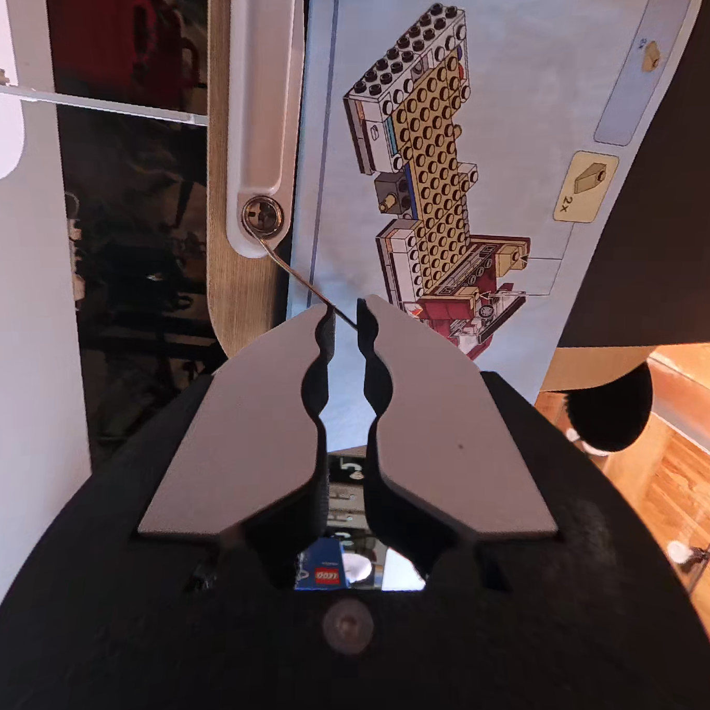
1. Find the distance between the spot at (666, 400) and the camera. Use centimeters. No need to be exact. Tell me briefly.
From where the picture was taken, the spot at (666, 400) is about 233 cm away.
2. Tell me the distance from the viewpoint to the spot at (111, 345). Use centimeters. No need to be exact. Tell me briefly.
Along the camera's viewing axis, the spot at (111, 345) is 156 cm out.
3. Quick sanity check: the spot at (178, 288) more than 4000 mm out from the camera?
no
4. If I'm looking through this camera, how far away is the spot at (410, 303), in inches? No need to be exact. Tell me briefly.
From the viewpoint of this photo, the spot at (410, 303) is 6 in away.
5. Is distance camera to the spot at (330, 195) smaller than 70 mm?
no
